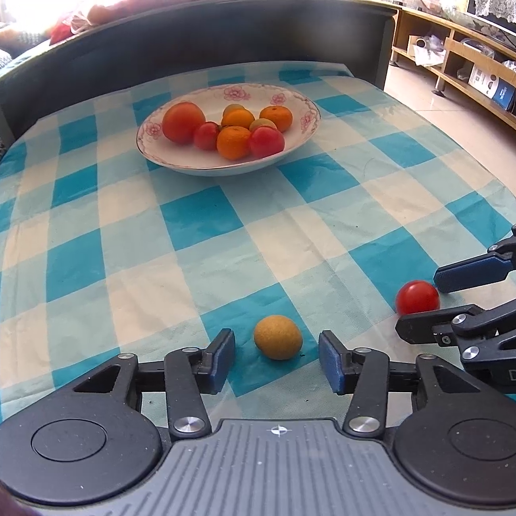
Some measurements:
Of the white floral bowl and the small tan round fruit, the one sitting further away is the white floral bowl.
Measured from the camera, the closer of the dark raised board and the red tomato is the red tomato.
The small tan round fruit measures 0.024 m across.
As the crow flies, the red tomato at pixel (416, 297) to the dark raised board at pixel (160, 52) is 0.405 m.
